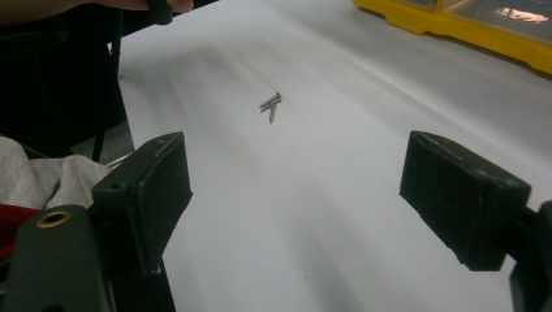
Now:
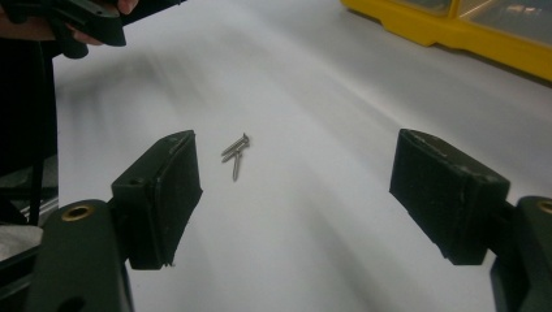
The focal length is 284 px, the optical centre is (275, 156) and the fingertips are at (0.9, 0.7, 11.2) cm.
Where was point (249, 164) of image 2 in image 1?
[281, 113]
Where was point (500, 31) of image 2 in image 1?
[474, 21]
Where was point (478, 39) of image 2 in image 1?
[458, 27]
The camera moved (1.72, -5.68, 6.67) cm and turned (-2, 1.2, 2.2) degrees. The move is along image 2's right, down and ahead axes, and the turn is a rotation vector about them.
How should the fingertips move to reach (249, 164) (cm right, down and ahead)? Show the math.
In image 1: (281, 113)
Lens distortion: small
Corrected for the turn = (281, 113) rotated by (2, -1.2, -2.2) degrees = (273, 103)
Parallax in y = 103 - 164 = -61 px
Pixels from centre = 103 - 156 = -53 px
Depth = (focal length * move down - pixels from centre * move ahead) / parallax = (284 * (-5.68) - (-53) * 6.67) / (-61) = (-1613.12 - (-353.51)) / (-61) = -1259.61 / (-61) = 20.6 cm
Right of the camera = (x - centre x) * depth / focal length = (249 - 275) * 20.6 / 284 = -1.9 cm
Down from the camera = (y - centre y) * depth / focal length = (164 - 156) * 20.6 / 284 = 0.6 cm
From the fingertips = (right, down, depth) - fingertips = (-1.9, 0.6, 20.6) - (0.9, 0.7, 11.2) = (-2.8, -0.1, 9.4) cm
Would closing now pinch that exact spot? no
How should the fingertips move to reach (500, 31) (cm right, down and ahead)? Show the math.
In image 1: (474, 21)
Lens distortion: small
Corrected for the turn = (474, 21) rotated by (2, -1.2, -2.2) degrees = (463, 3)
Parallax in x = 463 - 500 = -37 px
Pixels from centre = 463 - 275 = 188 px
Depth = (focal length * move right - pixels from centre * move ahead) / parallax = (284 * 1.72 - 188 * 6.67) / (-37) = (488.48 - 1253.96) / (-37) = -765.48 / (-37) = 20.7 cm
Right of the camera ≈ 16.6 cm
Down from the camera ≈ -9.1 cm
From the fingertips = (right, down, depth) - fingertips = (16.6, -9.1, 20.7) - (0.9, 0.7, 11.2) = (15.7, -9.8, 9.5) cm
Would closing now pinch that exact spot? no
